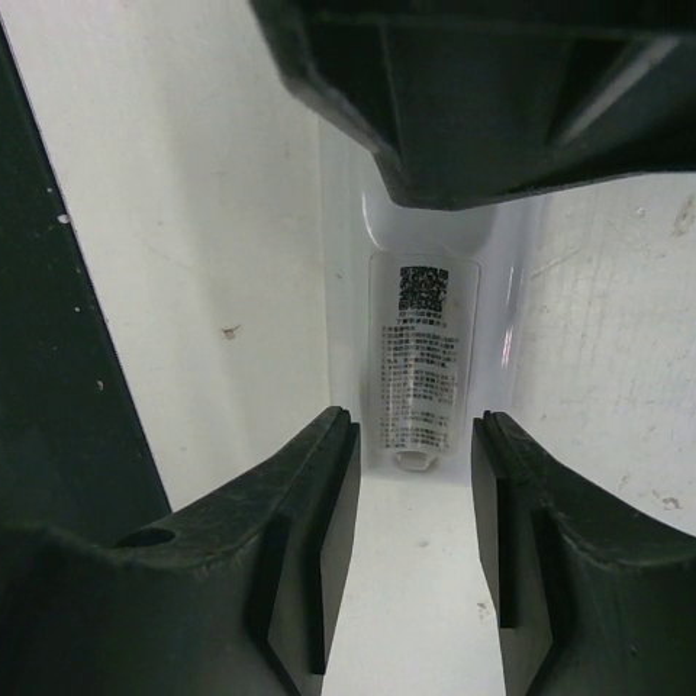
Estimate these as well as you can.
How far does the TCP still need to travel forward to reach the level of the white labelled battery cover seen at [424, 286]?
0.7 in.

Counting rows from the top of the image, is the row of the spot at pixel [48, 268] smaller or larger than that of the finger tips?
Smaller.

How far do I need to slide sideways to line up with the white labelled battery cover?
Right 0.1 in.

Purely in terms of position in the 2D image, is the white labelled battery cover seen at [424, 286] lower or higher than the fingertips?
Higher.

